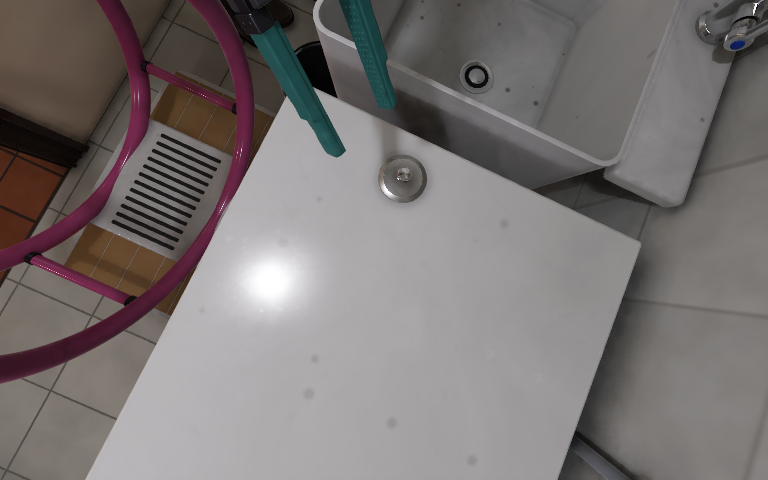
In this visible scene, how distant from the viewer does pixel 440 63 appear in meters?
0.765

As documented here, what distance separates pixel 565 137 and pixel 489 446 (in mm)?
563

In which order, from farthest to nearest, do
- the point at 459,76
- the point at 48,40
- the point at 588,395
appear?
the point at 48,40 > the point at 459,76 > the point at 588,395

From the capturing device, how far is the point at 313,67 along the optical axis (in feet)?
3.761

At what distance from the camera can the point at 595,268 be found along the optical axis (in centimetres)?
43.2

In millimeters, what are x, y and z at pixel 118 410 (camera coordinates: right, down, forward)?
(-996, 640, 1146)

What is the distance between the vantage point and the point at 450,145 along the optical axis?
23.05 inches

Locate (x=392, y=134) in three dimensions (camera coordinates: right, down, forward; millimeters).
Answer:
(12, -148, 429)

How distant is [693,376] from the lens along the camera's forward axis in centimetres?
34.0

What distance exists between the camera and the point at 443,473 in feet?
1.293

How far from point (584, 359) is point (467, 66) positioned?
2.289ft

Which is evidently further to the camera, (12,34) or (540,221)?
(12,34)

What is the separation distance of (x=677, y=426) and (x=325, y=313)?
16.42 inches

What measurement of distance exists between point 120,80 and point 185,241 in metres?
0.845

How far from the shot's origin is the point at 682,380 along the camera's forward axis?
1.141ft

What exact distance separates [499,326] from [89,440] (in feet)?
5.143

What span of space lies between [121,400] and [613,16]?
74.40 inches

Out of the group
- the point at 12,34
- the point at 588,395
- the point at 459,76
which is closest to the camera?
the point at 588,395

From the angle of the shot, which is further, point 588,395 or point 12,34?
point 12,34

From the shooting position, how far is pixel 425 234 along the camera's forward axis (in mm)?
420

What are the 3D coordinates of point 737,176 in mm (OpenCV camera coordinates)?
(450, -81, 389)

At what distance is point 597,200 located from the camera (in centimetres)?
63.4

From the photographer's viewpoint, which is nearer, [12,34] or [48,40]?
[12,34]
